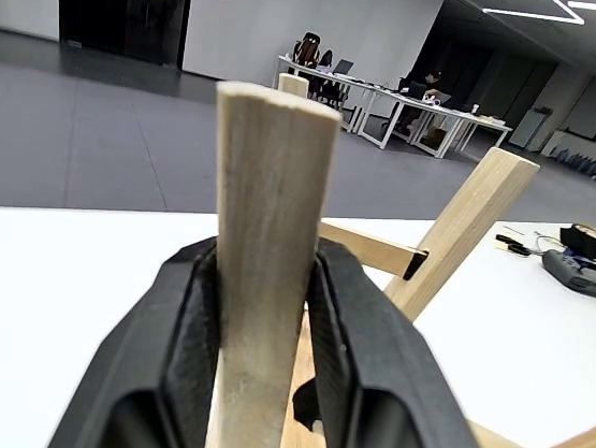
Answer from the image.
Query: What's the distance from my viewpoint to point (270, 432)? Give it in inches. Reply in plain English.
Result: 3.9 inches or so.
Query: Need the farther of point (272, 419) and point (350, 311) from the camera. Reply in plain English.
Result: Point (272, 419), by depth.
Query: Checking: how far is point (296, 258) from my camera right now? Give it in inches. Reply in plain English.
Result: Roughly 3.0 inches.
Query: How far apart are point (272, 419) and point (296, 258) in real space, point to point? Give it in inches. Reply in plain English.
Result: Around 2.2 inches, point to point.
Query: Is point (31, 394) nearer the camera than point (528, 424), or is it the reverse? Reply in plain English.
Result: Point (31, 394) sits closer.
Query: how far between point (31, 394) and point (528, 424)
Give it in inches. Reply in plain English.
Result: 16.6 inches or so.
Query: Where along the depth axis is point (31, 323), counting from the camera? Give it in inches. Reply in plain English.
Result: I'd estimate 9.7 inches.
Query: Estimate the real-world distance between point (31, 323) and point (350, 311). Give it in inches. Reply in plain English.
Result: Roughly 11.6 inches.
